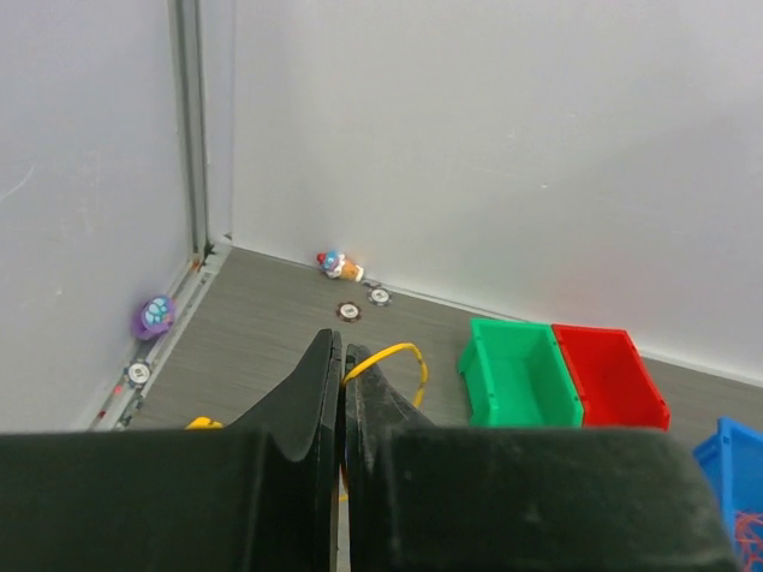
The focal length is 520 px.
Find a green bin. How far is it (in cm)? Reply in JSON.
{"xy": [522, 393], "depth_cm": 73.5}
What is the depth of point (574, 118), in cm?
62.8
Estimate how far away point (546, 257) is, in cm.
76.9
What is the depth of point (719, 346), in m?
0.819
